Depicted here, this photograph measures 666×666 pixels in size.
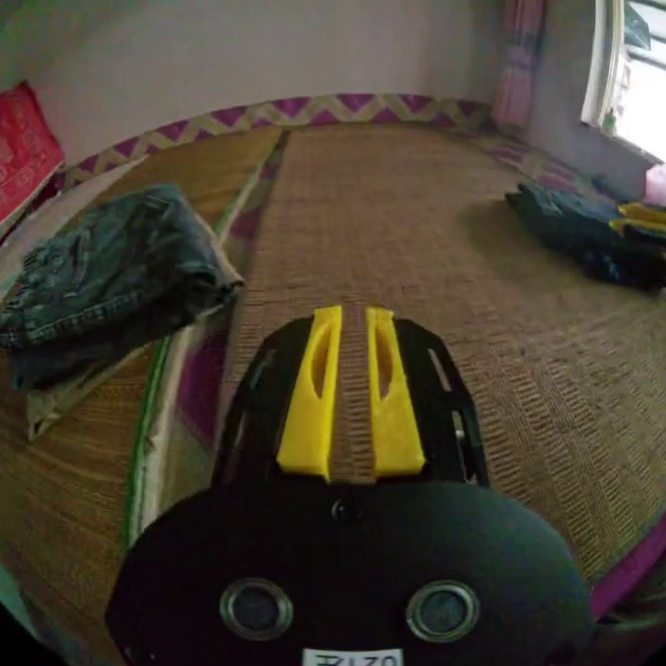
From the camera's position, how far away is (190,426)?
0.348 meters

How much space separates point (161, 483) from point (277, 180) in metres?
0.933

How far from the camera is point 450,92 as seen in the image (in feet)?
4.605

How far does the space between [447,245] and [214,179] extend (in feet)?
2.896

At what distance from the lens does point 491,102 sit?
1411 mm

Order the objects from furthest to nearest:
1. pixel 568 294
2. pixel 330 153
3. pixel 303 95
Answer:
pixel 303 95
pixel 330 153
pixel 568 294

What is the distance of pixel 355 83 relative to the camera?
4.542ft

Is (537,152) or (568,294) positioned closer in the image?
(568,294)

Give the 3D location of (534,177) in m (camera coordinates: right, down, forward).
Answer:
(0.966, -0.739, 0.902)

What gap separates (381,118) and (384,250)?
1805 mm

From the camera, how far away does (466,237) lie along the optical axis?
0.579m

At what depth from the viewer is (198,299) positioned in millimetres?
356

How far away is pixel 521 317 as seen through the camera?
41.2 centimetres

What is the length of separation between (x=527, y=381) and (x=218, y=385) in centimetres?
47.2

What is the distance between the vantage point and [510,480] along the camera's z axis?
25.9 cm

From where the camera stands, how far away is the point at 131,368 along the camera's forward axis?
0.380m

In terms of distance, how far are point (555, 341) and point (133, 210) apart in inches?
33.76

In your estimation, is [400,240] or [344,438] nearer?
[344,438]

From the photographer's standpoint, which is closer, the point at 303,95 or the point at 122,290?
the point at 122,290

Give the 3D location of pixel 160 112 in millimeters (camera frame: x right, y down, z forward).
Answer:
(-1367, -1594, 1323)

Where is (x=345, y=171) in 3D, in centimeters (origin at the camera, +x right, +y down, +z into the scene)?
(3.8, -59.8, 87.7)

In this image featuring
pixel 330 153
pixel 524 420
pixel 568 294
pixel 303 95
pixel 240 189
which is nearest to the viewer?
pixel 524 420

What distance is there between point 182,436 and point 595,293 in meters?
0.867
